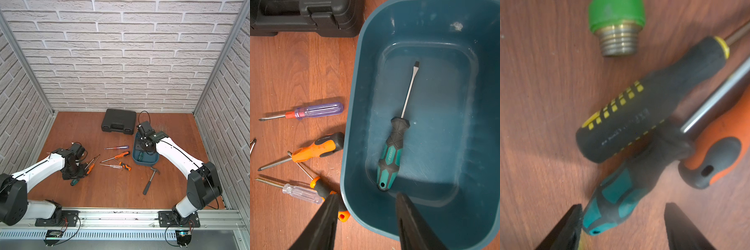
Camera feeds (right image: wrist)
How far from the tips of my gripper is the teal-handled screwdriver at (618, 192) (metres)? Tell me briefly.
The Euclidean distance from the gripper fingertips to the teal-handled screwdriver at (618, 192) is 0.010 m.
